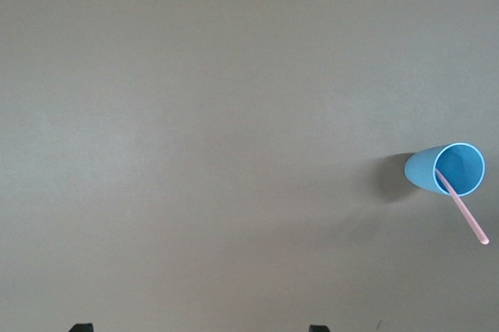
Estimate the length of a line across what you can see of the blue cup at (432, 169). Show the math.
Physical size ≈ 12.0 cm
Edge pixels: (404, 169), (484, 169)
Apparent size = 484 − 404 = 80 px
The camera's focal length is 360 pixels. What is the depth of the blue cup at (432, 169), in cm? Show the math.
Distance = focal length × physical size / apparent size = 360 × 12.0 / 80 = 54.0 cm
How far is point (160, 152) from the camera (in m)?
0.605
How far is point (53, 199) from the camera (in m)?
0.608
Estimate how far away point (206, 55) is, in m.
0.589
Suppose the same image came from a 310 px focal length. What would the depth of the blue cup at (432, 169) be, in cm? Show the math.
Distance = focal length × physical size / apparent size = 310 × 12.0 / 80 = 46.5 cm
